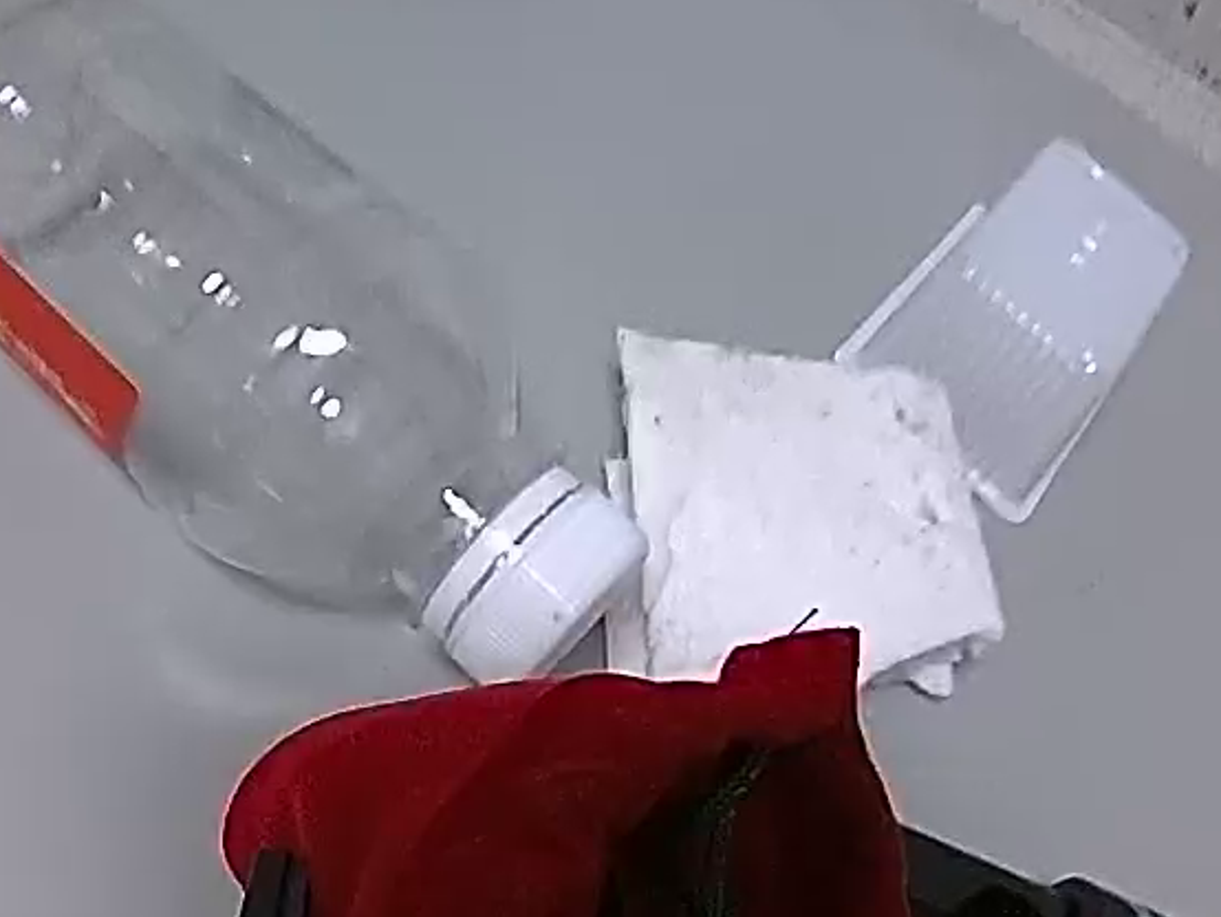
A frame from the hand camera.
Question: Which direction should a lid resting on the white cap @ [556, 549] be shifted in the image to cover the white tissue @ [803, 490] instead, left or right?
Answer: right

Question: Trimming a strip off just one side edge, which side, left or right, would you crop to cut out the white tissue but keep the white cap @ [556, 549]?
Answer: right

